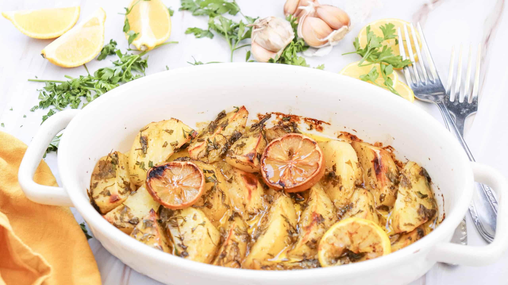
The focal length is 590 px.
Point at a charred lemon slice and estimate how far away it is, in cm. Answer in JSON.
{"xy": [352, 242], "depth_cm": 37.5}
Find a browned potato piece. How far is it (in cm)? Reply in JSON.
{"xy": [313, 223], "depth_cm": 39.6}
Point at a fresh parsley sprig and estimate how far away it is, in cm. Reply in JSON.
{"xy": [379, 56], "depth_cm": 53.6}
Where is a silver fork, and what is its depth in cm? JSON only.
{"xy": [440, 99], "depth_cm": 51.8}
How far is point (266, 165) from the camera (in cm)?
43.0
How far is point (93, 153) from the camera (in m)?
0.431
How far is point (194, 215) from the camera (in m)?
0.398
